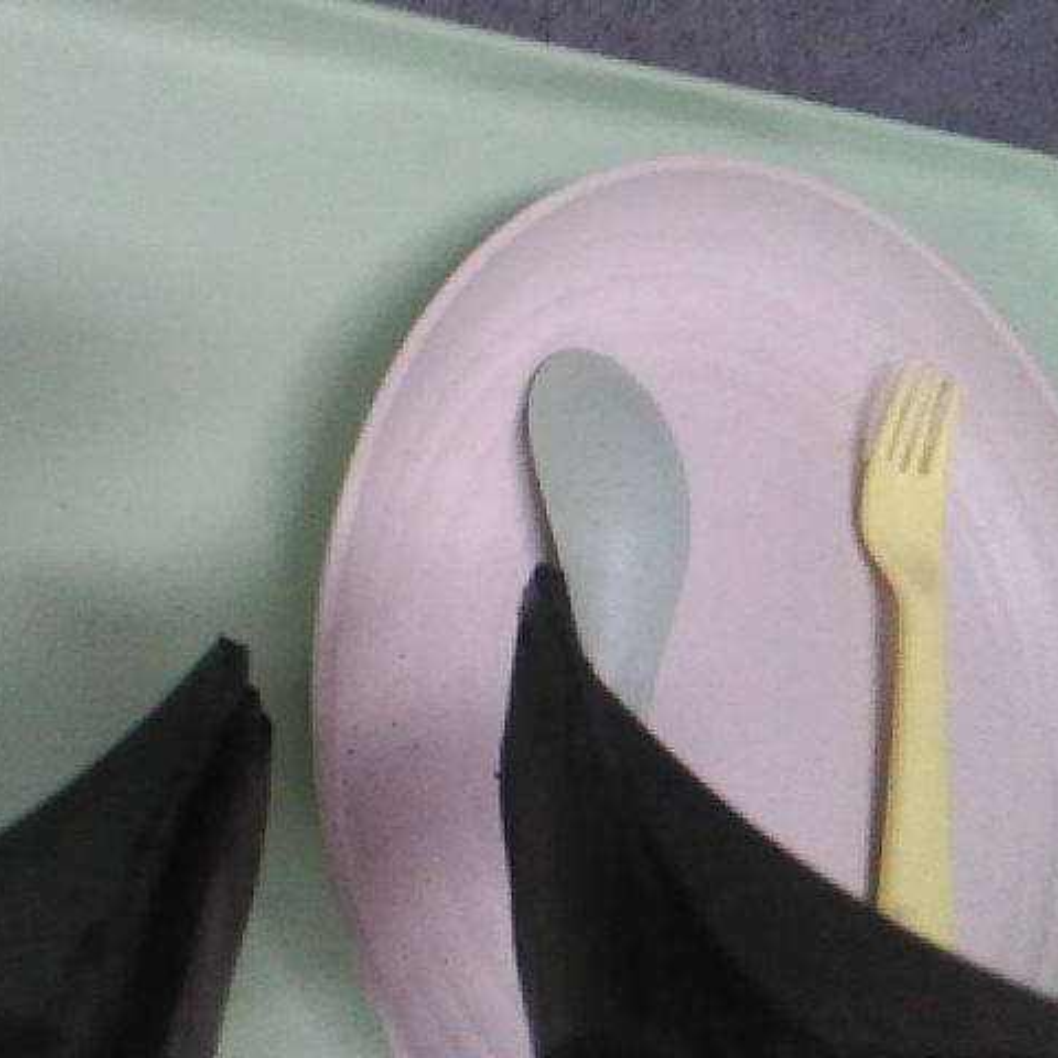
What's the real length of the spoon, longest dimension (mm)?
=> 63
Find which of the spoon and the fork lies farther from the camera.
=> fork
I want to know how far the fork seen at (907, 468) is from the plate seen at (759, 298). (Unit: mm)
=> 58
